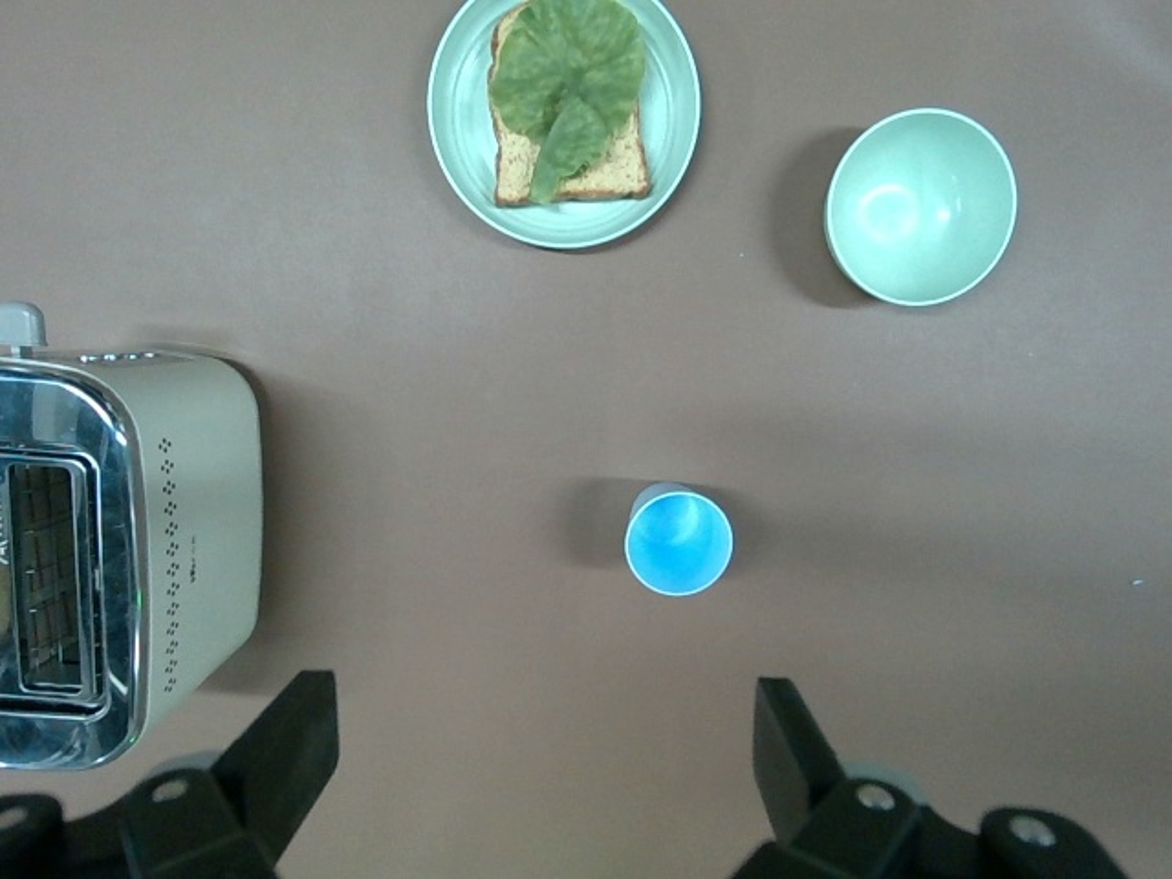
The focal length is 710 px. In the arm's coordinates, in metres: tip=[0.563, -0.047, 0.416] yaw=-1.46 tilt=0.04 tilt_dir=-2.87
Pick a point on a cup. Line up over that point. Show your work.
Cup: pixel (678, 531)
Where the gripper would land: (576, 458)
Gap right in the image ≈ 0.082 m
Gap up in the image ≈ -0.061 m
Image right, in the arm's axes = (cos(yaw), sin(yaw)) = (cos(-1.46), sin(-1.46)) = (0.111, -0.994)
Image up, in the arm's axes = (-sin(yaw), cos(yaw)) = (0.994, 0.111)
Move = gap right × image right + gap up × image up = 0.082 × (0.111, -0.994) + (-0.061) × (0.994, 0.111) = (-0.052, -0.088) m
New position = tip + move = (0.563, -0.047) + (-0.052, -0.088) = (0.511, -0.135) m
Distance to move = √((-0.052)² + (-0.088)²) = 0.102 m
Lined up already (within 0.02 m)? 0.102 ≥ 0.02, so no
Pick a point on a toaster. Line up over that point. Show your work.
Toaster: pixel (129, 447)
Where the gripper would land: (576, 458)
Gap right in the image ≈ -0.251 m
Gap up in the image ≈ 0.038 m
Image right, in the arm's axes = (cos(yaw), sin(yaw)) = (cos(-1.46), sin(-1.46)) = (0.111, -0.994)
Image up, in the arm's axes = (-sin(yaw), cos(yaw)) = (0.994, 0.111)
Move = gap right × image right + gap up × image up = -0.251 × (0.111, -0.994) + 0.038 × (0.994, 0.111) = (0.010, 0.254) m
New position = tip + move = (0.563, -0.047) + (0.010, 0.254) = (0.573, 0.207) m
Distance to move = √(0.010² + 0.254²) = 0.254 m
Lined up already (within 0.02 m)? 0.254 ≥ 0.02, so no
